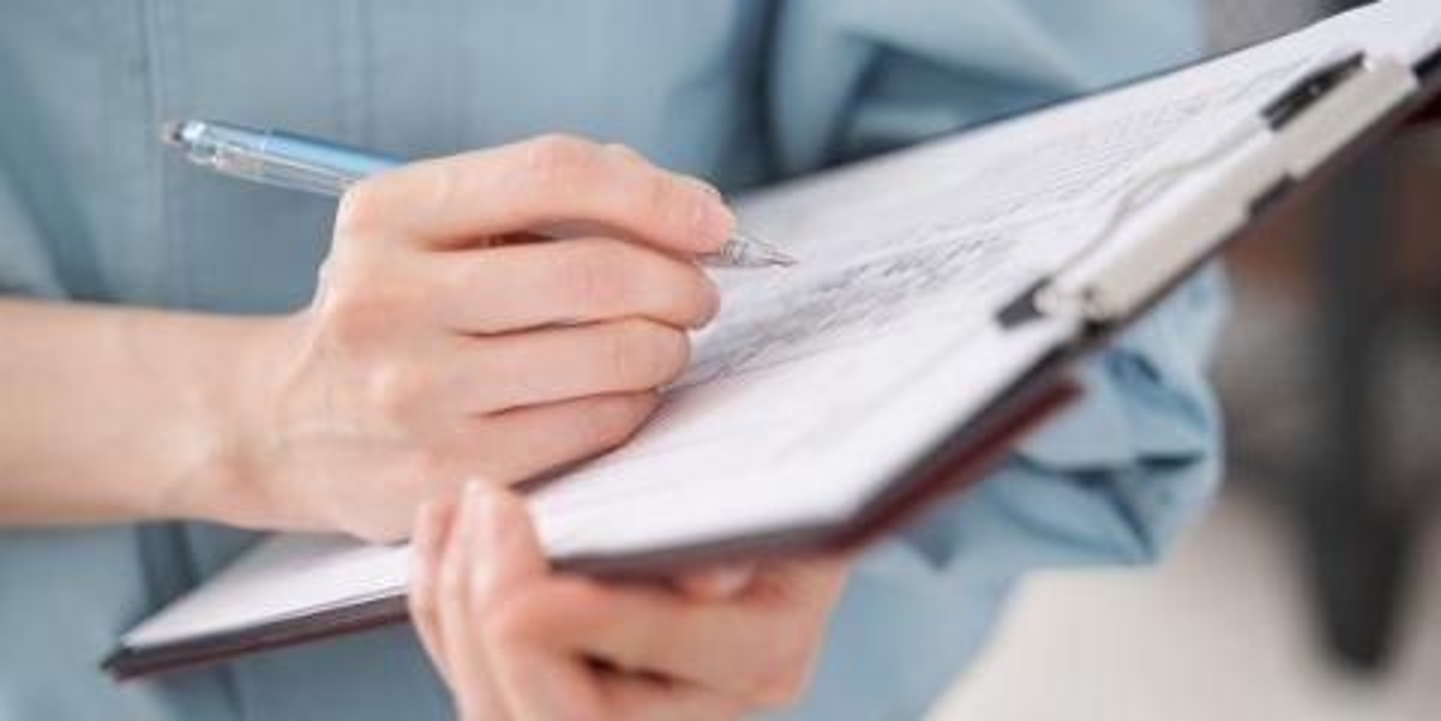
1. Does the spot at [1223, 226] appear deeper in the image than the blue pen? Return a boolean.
False
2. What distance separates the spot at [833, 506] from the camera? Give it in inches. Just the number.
19.0
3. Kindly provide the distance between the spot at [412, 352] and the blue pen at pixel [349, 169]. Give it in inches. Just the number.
2.2
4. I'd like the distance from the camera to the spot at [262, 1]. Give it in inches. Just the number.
26.0
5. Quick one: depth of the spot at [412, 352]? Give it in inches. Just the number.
23.1
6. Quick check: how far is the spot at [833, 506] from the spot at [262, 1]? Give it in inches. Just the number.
9.5
